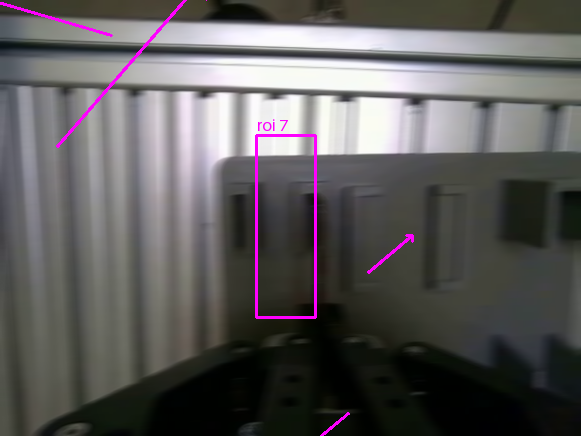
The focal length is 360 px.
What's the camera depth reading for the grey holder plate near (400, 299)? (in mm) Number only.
207
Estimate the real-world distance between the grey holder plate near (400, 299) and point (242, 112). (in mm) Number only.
140
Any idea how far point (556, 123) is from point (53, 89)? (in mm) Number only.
287
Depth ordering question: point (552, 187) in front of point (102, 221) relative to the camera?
Yes
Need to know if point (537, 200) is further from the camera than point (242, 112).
No
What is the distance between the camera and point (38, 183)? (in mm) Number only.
210
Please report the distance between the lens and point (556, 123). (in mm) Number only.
203
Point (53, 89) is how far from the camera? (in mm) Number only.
202
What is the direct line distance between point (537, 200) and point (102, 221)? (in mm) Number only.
236
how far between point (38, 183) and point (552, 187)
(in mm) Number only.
273
